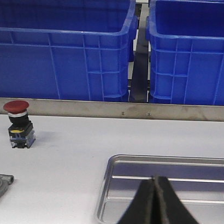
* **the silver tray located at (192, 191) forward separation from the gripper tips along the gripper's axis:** 9.0 in
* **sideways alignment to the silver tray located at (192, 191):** right by 2.2 in
